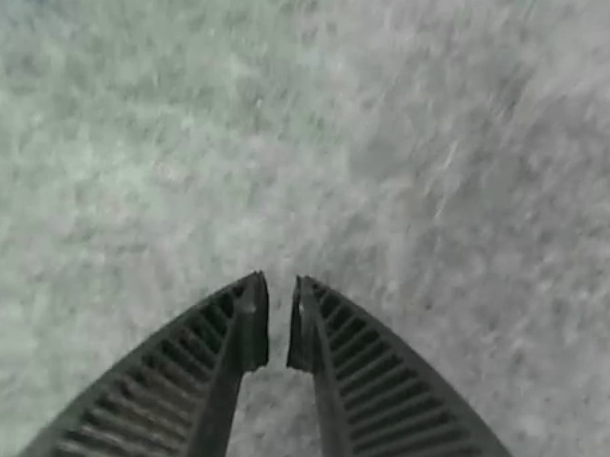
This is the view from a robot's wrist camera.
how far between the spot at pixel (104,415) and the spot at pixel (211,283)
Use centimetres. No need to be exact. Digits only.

5

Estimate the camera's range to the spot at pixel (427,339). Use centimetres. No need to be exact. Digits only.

14

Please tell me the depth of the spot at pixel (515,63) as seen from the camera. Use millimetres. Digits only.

149

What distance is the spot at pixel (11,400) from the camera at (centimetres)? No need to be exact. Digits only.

13

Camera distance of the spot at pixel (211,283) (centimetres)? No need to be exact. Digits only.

13

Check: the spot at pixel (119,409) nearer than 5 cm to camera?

No

